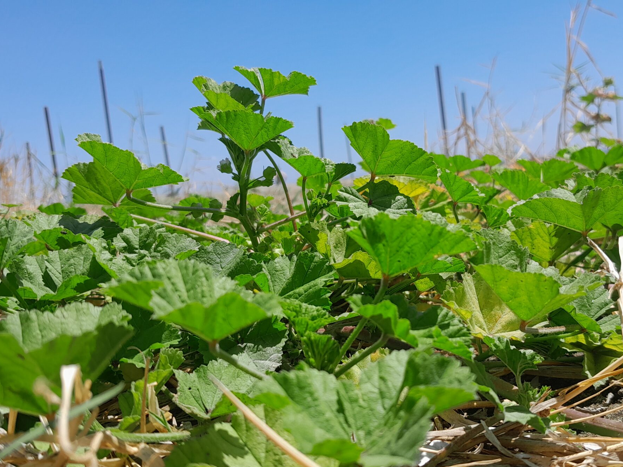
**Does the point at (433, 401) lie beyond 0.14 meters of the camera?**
Yes.

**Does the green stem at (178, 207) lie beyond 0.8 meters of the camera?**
No.

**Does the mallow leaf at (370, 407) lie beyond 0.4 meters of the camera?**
No.

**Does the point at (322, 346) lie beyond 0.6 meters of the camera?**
No.

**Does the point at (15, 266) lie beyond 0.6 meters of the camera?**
No.

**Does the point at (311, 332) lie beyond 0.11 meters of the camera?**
Yes.

